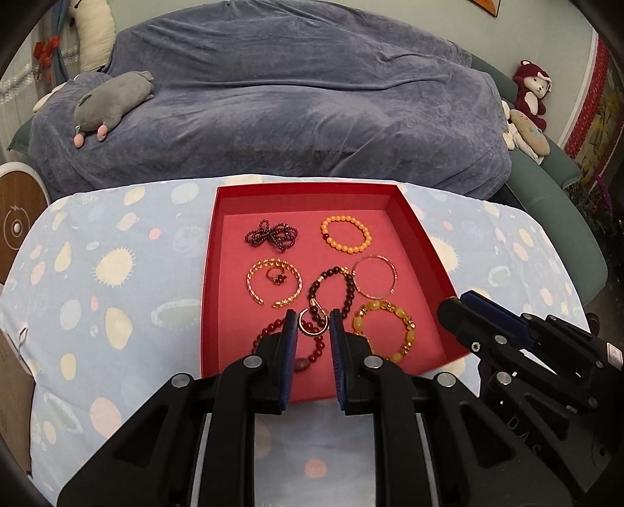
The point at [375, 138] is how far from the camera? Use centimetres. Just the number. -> 72.2
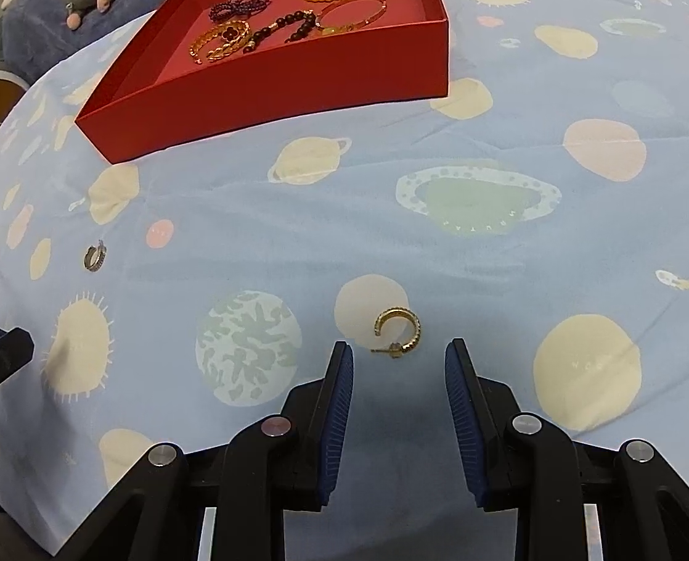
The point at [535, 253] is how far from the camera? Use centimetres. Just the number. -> 14.0
